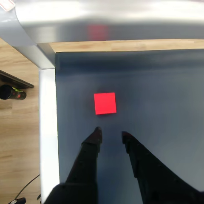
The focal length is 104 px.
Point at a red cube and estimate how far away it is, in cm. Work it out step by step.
Position in the image: (105, 103)
Opposite edges: (104, 92), (106, 113)
Apparent span = √((106 − 104)² + (113 − 92)²) = 21 px
True span ≈ 3.0 cm
Depth = focal length × true span ÷ apparent span = 104 × 3.0 ÷ 21 = 14.9 cm
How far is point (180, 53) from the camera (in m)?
0.205
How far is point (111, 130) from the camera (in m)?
0.178
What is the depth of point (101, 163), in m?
0.171
